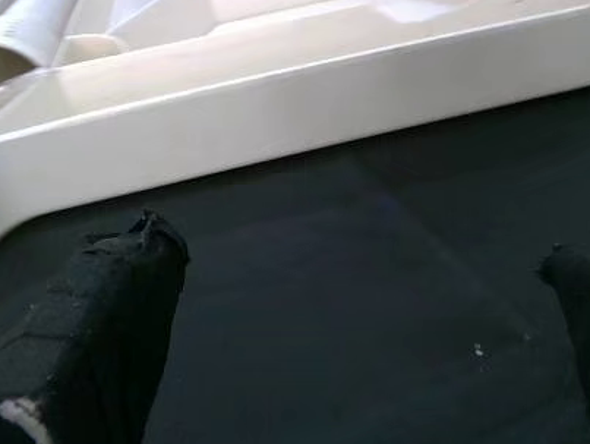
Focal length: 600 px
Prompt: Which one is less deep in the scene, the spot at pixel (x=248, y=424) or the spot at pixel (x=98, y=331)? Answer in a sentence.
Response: Of the spot at pixel (x=248, y=424) and the spot at pixel (x=98, y=331), the camera is closer to the spot at pixel (x=98, y=331).

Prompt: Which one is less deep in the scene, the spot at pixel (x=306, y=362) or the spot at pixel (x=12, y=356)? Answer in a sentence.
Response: Of the spot at pixel (x=306, y=362) and the spot at pixel (x=12, y=356), the camera is closer to the spot at pixel (x=12, y=356).

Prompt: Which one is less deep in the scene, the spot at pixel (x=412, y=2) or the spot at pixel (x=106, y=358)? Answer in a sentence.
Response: Of the spot at pixel (x=412, y=2) and the spot at pixel (x=106, y=358), the camera is closer to the spot at pixel (x=106, y=358).

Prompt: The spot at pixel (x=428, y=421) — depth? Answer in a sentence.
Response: Measured from the camera, the spot at pixel (x=428, y=421) is 13.1cm away.

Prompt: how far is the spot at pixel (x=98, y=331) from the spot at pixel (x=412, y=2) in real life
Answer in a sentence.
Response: Measured in 3D, the distance from the spot at pixel (x=412, y=2) to the spot at pixel (x=98, y=331) is 28.3cm.

